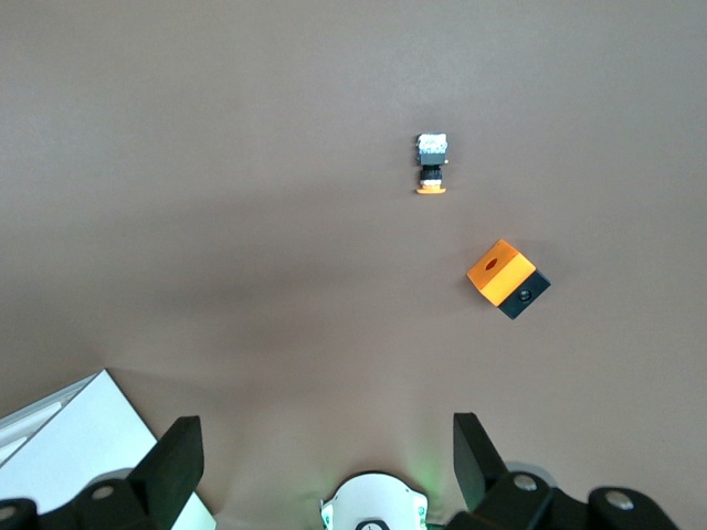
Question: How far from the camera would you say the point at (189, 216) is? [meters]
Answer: 0.600 meters

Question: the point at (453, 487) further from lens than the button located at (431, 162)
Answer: yes

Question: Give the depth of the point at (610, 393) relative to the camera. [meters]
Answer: 0.684 meters

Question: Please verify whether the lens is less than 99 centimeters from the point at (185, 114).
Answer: yes

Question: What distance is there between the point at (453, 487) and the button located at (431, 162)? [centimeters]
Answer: 56.3 centimeters

